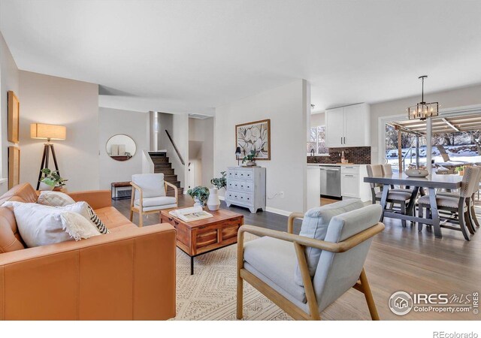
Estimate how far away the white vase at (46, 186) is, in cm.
331.7
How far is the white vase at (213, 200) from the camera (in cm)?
268.8
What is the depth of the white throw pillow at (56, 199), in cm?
201.8
